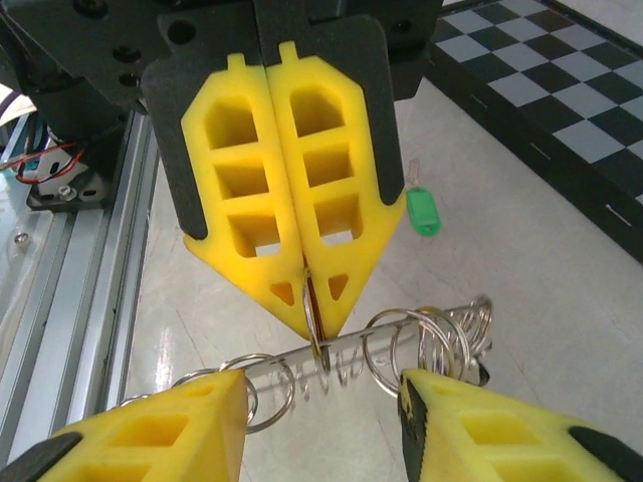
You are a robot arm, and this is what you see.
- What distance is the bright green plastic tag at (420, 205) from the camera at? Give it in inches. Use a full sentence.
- The bright green plastic tag at (420, 205) is at a depth of 12.8 in.
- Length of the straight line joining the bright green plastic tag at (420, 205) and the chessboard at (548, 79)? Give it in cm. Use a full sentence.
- From the bright green plastic tag at (420, 205) to the chessboard at (548, 79) it is 18.4 cm.
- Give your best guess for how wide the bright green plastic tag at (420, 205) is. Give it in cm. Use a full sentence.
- The real width of the bright green plastic tag at (420, 205) is roughly 2.2 cm.
